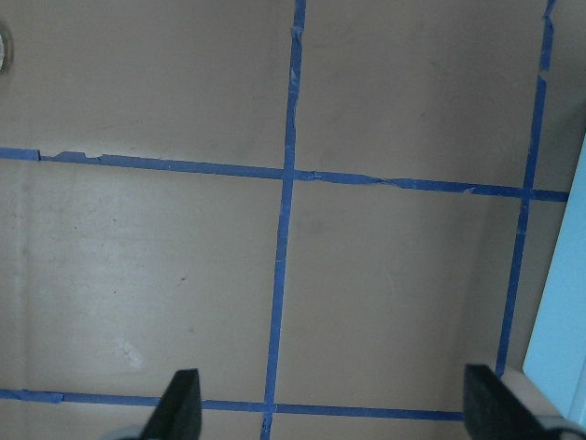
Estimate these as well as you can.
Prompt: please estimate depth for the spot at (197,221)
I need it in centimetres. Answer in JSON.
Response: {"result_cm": 41.9}

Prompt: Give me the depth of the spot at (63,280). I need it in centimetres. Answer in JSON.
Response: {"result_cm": 42.2}

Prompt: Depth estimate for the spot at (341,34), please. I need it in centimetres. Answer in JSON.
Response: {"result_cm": 40.0}

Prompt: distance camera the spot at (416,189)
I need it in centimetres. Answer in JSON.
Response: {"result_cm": 42.3}

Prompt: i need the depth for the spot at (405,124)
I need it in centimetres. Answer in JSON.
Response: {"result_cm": 41.4}

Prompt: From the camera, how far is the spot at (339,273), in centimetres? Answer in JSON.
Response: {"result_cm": 43.1}

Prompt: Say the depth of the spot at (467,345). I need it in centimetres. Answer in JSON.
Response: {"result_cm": 44.7}

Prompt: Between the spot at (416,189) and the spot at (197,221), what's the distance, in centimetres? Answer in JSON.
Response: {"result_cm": 21.5}

